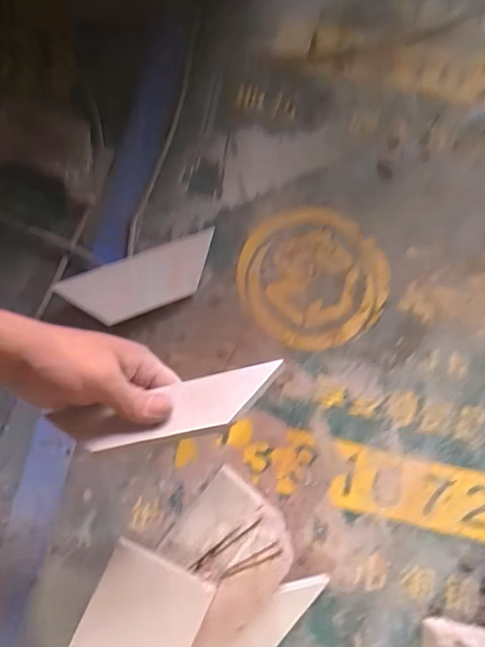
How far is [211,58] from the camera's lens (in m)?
0.599

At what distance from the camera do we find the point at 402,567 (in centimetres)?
49.8

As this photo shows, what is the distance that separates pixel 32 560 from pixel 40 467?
3.57 inches

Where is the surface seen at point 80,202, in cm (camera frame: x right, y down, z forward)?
(-18.3, -13.7, 52.0)

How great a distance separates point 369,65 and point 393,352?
0.347 m

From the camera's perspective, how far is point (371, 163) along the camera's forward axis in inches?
21.30

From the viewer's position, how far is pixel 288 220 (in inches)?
20.96

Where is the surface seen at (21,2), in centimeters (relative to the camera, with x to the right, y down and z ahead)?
(-32.9, -47.9, 67.0)

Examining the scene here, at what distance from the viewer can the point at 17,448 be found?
0.505m

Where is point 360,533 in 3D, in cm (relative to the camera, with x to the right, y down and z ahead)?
(12.3, 21.6, 50.0)

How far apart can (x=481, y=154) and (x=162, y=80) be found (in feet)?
1.409

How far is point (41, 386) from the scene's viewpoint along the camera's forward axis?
1.086 feet

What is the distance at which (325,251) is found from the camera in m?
0.531

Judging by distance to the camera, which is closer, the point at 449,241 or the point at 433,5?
the point at 449,241

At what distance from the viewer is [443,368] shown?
1.707 ft

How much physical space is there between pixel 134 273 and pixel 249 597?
335mm

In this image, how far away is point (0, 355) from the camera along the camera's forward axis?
0.329 meters

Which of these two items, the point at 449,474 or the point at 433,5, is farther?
the point at 433,5

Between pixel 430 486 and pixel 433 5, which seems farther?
pixel 433 5

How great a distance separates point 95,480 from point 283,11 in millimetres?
612

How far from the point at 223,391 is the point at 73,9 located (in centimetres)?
61.6
